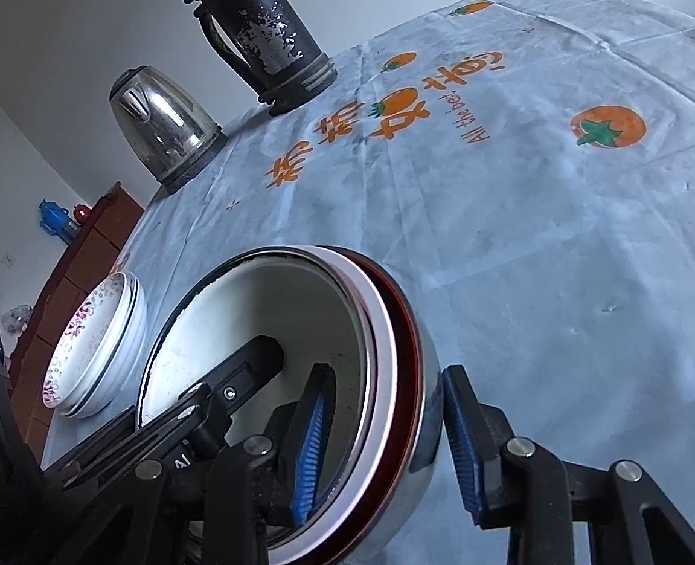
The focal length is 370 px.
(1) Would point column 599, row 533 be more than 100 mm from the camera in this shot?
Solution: nope
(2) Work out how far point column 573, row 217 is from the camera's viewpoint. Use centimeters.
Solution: It's about 16.0 cm away.
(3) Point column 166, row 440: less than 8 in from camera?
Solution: yep
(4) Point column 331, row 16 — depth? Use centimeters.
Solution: 142.7 cm from the camera.
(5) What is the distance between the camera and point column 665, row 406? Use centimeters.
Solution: I'd say 9.0 cm.
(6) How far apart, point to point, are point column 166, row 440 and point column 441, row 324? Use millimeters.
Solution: approx 127 mm
